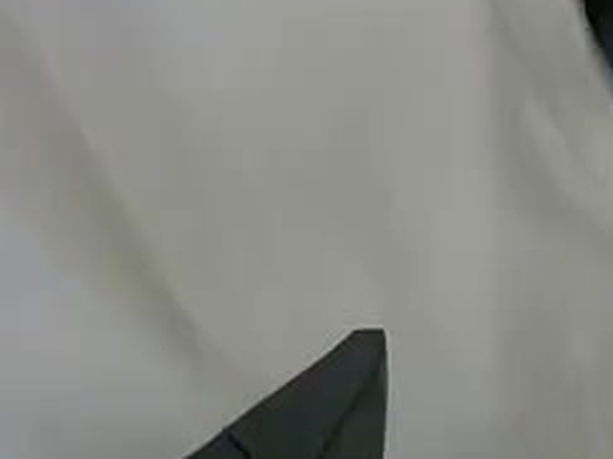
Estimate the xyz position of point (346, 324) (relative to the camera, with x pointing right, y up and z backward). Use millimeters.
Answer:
(8, -18, -152)

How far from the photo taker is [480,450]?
14.9 cm

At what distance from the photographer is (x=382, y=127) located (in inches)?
6.23

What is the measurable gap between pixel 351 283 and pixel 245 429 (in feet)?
0.262

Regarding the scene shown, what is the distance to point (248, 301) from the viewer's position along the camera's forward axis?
15.1 cm

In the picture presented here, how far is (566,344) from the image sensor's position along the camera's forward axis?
156 mm

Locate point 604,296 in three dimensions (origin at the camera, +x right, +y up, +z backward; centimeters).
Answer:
(6.0, -1.3, -15.8)

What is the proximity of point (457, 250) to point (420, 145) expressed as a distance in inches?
0.86

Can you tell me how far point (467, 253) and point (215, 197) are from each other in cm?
4.9

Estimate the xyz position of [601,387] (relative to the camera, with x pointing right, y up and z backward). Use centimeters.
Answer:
(5.8, -3.1, -15.5)

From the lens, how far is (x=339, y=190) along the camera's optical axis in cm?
15.6

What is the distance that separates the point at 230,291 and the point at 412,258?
0.034 meters

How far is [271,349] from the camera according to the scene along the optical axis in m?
0.150

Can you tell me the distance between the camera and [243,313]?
15.1 centimetres

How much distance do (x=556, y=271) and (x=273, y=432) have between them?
9.8 cm

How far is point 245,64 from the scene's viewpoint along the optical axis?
15.6 centimetres

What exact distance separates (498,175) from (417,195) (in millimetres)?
17

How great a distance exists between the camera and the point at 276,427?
76 mm
